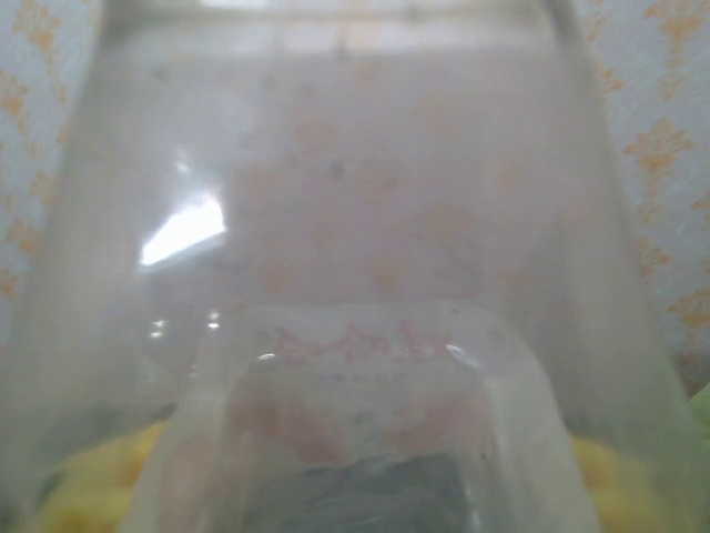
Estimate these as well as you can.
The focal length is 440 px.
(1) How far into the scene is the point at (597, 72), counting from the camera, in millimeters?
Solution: 407
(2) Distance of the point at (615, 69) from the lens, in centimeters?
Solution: 40.3
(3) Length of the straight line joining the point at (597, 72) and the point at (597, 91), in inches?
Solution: 0.7
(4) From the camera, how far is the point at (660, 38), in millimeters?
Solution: 387
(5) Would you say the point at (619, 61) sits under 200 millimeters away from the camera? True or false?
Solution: false
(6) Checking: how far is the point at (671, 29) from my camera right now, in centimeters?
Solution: 38.3
